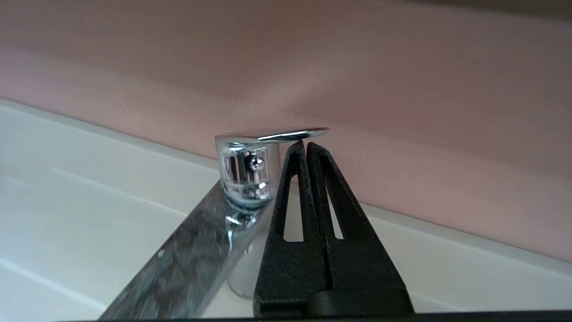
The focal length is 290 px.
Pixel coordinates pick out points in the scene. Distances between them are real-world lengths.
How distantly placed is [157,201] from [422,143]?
0.961ft

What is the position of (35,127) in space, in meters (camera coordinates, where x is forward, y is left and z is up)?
(0.351, 0.311, 0.043)

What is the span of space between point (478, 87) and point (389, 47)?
0.198 ft

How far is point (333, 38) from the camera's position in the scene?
0.632 ft

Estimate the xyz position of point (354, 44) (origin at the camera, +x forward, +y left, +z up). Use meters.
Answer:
(0.190, -0.044, 0.078)

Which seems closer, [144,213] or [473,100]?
[473,100]

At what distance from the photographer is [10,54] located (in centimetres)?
31.5

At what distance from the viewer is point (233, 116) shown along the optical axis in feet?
0.838

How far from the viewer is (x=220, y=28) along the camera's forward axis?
21.6 centimetres

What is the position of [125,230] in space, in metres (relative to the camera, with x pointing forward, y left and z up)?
(0.315, 0.179, -0.074)

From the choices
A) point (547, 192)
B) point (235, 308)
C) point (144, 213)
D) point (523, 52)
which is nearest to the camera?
point (523, 52)

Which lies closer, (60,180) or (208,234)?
(208,234)

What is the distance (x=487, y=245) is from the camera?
0.745 feet

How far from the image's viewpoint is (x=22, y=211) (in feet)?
1.066

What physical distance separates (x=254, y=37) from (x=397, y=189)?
0.164 metres

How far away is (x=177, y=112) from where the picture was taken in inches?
10.86

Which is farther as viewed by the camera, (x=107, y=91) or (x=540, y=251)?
(x=107, y=91)

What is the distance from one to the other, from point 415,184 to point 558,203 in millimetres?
90

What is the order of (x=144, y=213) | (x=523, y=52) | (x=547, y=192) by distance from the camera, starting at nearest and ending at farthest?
(x=523, y=52)
(x=547, y=192)
(x=144, y=213)

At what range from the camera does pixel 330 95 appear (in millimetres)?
214

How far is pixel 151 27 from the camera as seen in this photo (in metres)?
0.237

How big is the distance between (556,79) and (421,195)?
0.110 m

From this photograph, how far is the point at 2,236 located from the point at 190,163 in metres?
0.212
